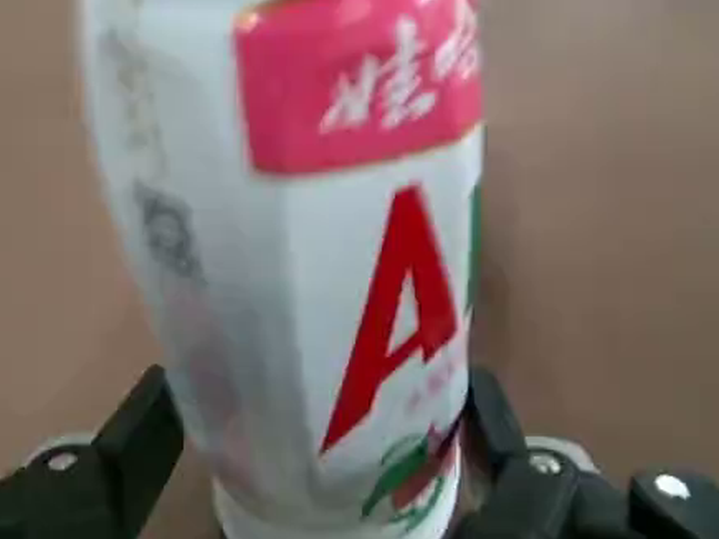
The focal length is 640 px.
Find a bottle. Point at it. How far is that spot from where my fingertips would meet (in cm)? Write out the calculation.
Where the fingertips would meet: at (324, 389), depth ≈ 15.6 cm
Bottle: at (280, 48), depth ≈ 7.0 cm
Ahead = object depth - fingertip depth = 7.0 - 15.6 = -8.6 cm
Right of the fingertips ≈ 0.0 cm
Down from the fingertips ≈ -6.5 cm
Distance = sqrt(ahead^2 + right^2 + down^2) = sqrt((-8.6)^2 + 0.0^2 + (-6.5)^2) = 10.8 cm
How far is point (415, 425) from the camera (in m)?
0.112
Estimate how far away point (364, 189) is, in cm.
8.1
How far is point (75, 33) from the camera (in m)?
0.416
